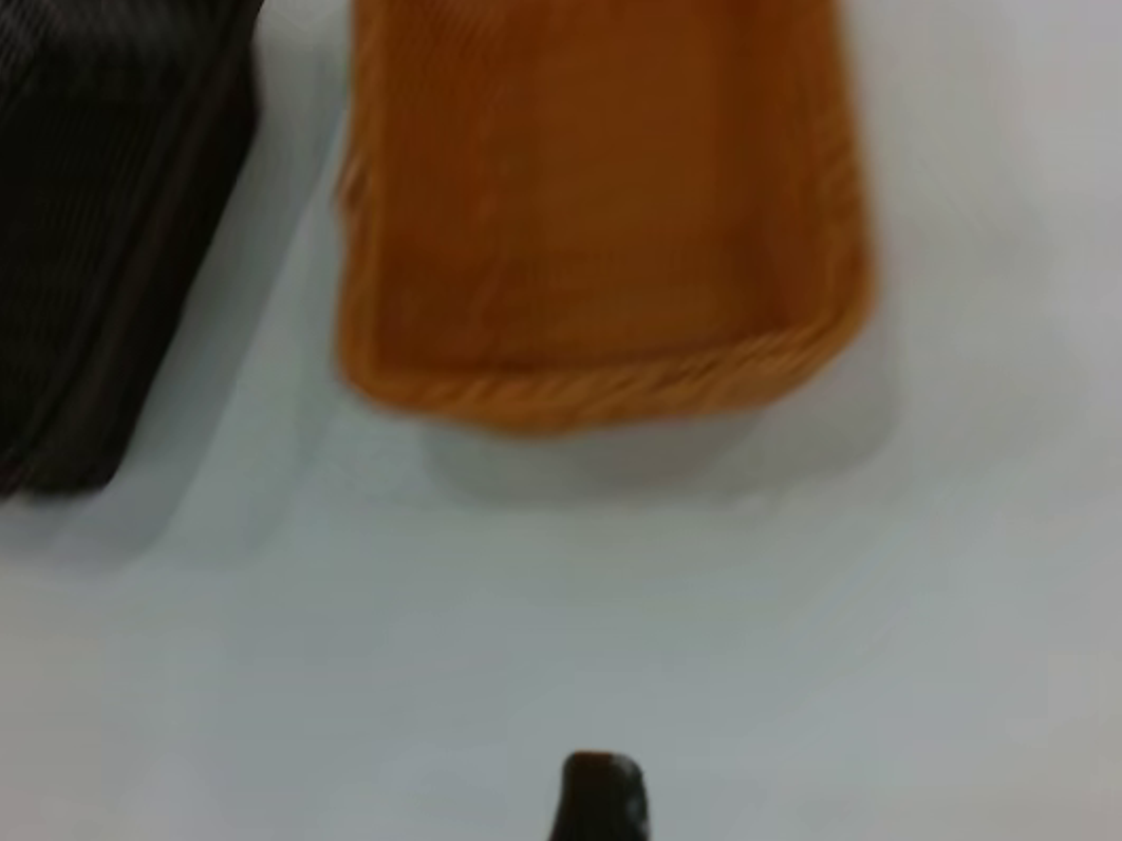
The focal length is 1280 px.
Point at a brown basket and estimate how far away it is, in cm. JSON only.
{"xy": [601, 210], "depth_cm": 56.1}
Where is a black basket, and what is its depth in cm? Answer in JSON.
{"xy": [34, 229], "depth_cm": 64.9}
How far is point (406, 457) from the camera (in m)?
0.549
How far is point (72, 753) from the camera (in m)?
0.545
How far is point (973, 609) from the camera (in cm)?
46.1
